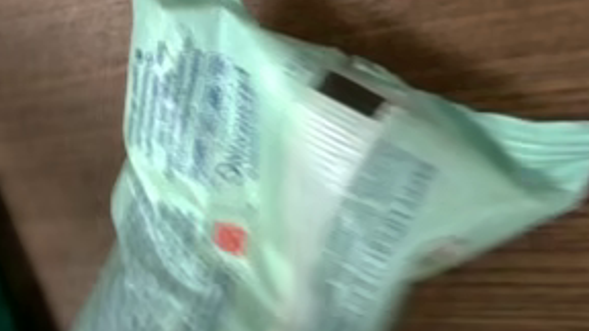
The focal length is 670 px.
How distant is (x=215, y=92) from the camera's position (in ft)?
0.33

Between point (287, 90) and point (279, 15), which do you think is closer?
point (287, 90)

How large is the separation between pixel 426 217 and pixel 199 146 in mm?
36

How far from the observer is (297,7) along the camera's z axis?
0.13 metres

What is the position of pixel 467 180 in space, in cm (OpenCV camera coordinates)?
(2.3, 0.2, 9.2)

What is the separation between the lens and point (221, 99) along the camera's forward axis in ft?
0.33

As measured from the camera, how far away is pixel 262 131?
9.8cm

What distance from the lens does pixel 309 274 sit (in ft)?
0.33

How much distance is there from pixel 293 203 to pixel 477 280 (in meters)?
0.05

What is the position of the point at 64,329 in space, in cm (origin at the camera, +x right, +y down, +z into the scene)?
(-6.1, 4.3, 17.1)

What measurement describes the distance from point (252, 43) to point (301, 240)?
3.0 centimetres

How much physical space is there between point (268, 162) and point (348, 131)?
0.01 m

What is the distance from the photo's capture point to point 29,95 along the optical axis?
0.514 ft

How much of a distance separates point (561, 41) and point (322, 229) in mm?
57

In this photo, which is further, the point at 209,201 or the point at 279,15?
the point at 279,15

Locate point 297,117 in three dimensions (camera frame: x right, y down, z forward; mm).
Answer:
(0, -7, 94)

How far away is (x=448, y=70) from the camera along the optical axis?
125 mm

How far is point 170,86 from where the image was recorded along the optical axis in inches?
4.05

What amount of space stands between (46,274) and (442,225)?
115 mm

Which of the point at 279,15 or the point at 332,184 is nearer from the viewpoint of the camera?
the point at 332,184

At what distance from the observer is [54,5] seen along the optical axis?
14.8 cm
